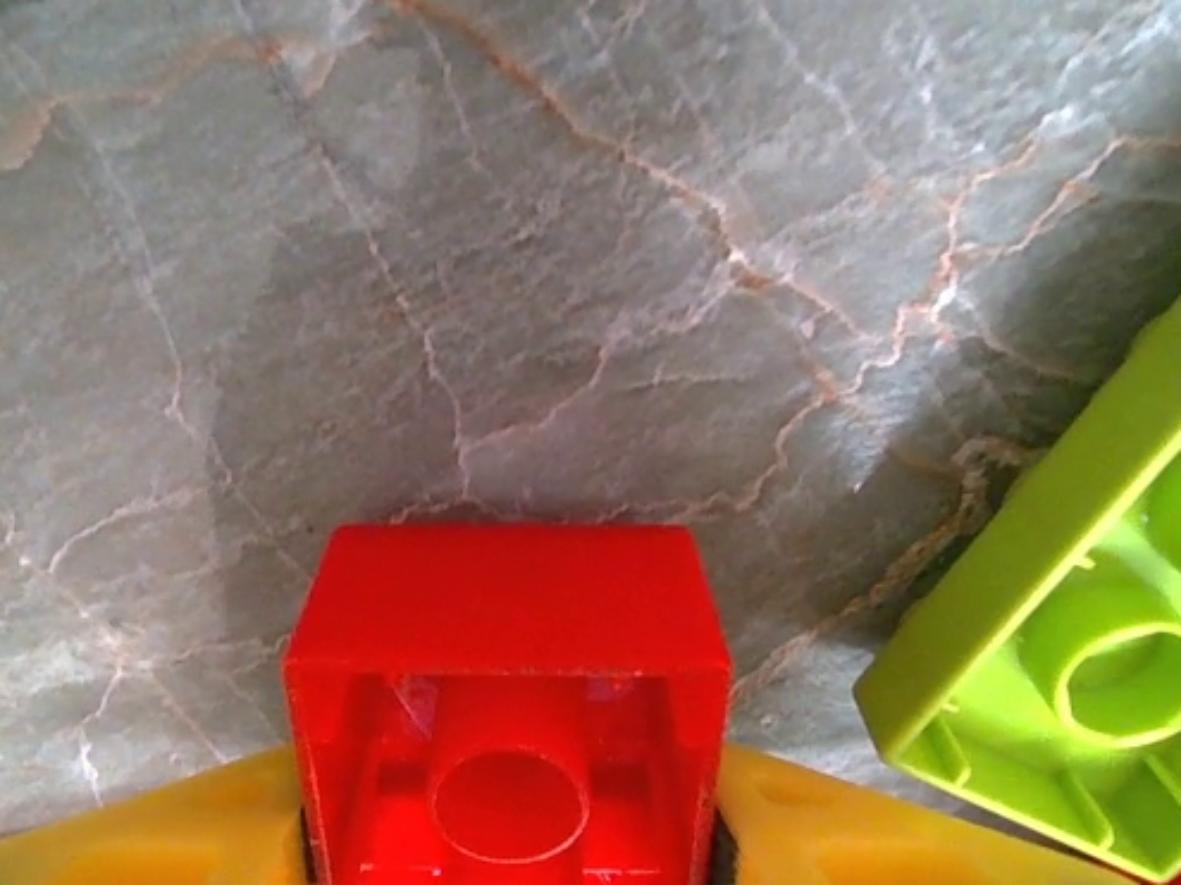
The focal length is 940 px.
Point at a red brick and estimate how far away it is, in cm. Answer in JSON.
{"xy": [506, 747], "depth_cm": 7.1}
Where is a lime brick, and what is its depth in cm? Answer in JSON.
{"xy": [1120, 628], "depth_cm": 7.6}
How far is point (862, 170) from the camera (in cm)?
7.3
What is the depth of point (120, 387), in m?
0.08
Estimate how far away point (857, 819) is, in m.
0.07
